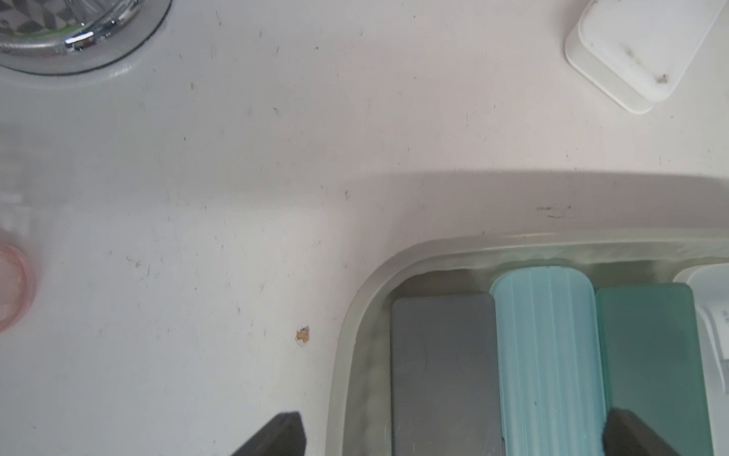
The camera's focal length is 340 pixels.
Q: What depth does the camera see the spot at (71, 420) at?
A: 25.0 cm.
Q: In this picture, how far from the camera is the spot at (227, 133)?
A: 26.3 cm.
Q: Looking at this photo, what's the depth of the spot at (189, 213)?
A: 25.8 cm.
Q: Looking at this photo, what's the depth of the spot at (725, 202)?
A: 23.7 cm.
Q: I want to know how far the spot at (142, 454) is from the spot at (227, 133).
A: 20.1 cm.
Q: Does the spot at (142, 454) appear closer to the camera than the spot at (632, 440) in this picture?
A: No.
Q: Is the spot at (578, 271) more than 11 cm from where the picture was taken?
A: Yes.
Q: How far is the spot at (189, 213) located from the spot at (71, 420)?
A: 13.5 cm.
